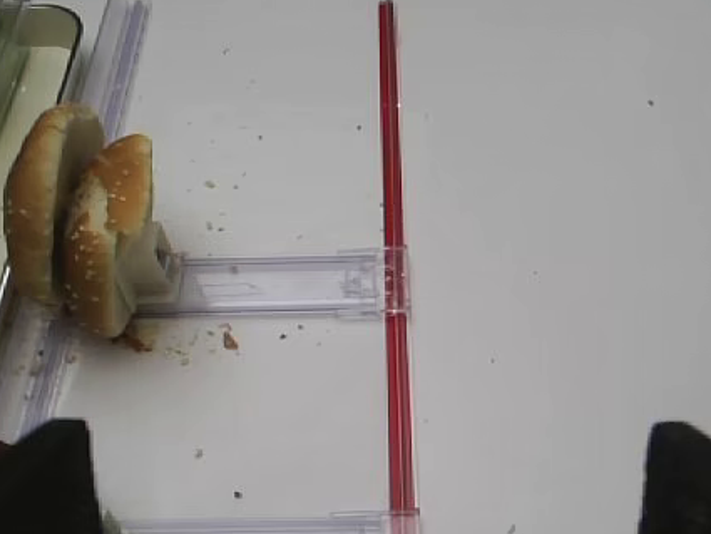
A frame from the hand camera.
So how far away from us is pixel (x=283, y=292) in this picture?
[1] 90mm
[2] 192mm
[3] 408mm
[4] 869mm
3
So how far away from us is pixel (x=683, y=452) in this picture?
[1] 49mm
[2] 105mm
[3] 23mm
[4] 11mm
2
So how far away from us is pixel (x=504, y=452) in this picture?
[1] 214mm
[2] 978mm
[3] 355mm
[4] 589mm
3
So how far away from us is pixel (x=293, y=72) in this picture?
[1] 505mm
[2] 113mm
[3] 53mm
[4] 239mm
1
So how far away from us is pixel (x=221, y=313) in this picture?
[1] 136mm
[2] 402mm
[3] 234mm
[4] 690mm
2
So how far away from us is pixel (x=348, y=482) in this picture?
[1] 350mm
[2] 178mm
1
